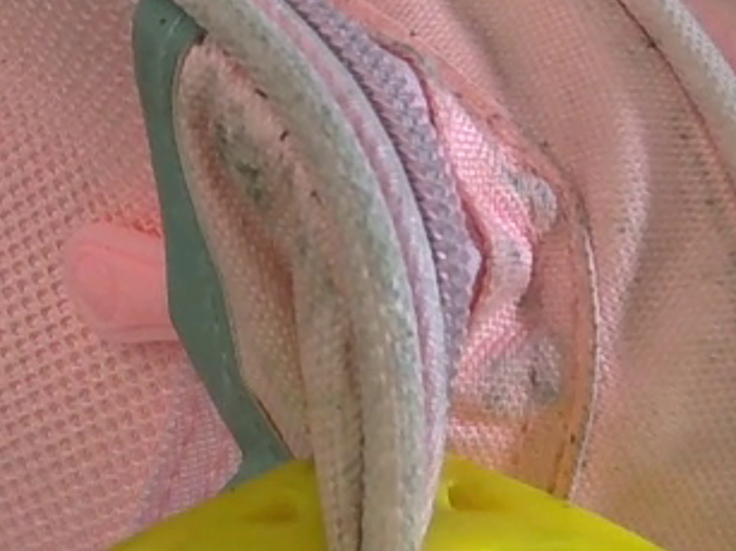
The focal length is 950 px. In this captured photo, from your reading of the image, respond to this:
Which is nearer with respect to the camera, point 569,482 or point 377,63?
point 377,63

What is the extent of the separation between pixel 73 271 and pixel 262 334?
0.116 feet

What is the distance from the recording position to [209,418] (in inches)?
4.47

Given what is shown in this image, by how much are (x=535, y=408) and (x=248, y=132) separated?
0.163 feet

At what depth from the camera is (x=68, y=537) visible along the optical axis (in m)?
0.122

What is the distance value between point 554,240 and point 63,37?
0.206 ft

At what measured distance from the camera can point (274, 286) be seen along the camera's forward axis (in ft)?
0.295

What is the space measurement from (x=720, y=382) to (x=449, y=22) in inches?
2.12

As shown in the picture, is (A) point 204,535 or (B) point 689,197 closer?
(A) point 204,535

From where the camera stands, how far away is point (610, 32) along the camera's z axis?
116 millimetres

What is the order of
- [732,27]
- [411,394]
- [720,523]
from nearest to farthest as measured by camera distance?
[411,394], [720,523], [732,27]

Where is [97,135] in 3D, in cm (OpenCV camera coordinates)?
(-3.3, -1.7, 11.2)

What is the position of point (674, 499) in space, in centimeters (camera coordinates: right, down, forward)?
(3.4, 2.5, 10.9)

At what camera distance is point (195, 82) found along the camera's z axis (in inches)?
3.46

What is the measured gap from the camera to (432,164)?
3.34 inches

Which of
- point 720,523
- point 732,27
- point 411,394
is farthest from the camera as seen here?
point 732,27

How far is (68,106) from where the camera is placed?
0.113 meters

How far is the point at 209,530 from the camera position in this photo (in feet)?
0.260

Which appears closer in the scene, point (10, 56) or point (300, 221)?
point (300, 221)

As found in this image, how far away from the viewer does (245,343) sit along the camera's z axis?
0.095 meters

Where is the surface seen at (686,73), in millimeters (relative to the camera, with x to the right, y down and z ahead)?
(38, -24, 111)
